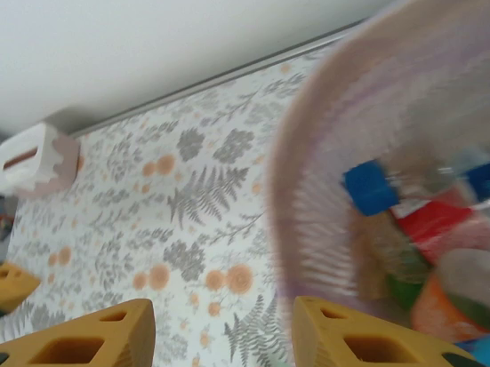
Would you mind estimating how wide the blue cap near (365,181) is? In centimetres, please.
Around 2.1 cm across.
